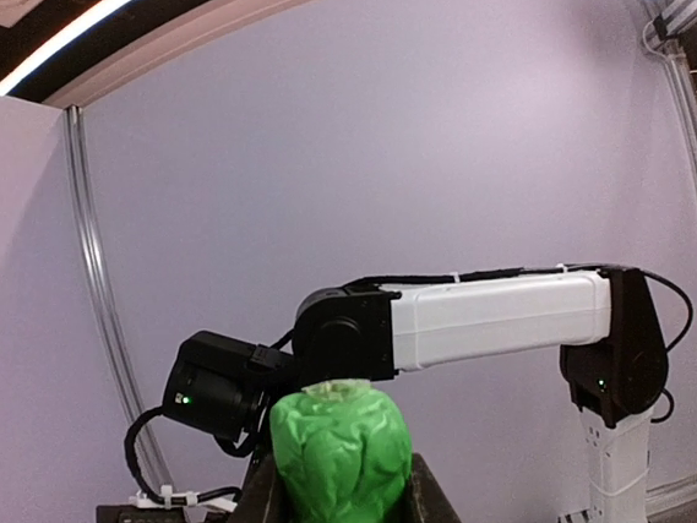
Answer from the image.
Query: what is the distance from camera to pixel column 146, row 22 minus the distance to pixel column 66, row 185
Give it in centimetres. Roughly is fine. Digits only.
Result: 151
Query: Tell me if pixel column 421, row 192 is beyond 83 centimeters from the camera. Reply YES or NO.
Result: NO.
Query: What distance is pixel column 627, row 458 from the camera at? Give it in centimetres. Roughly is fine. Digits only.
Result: 29
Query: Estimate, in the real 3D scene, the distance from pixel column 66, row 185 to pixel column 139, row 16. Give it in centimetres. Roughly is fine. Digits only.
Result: 209
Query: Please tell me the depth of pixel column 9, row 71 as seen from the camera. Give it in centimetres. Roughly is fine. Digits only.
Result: 179
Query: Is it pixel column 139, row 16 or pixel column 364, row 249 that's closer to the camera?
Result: pixel column 364, row 249
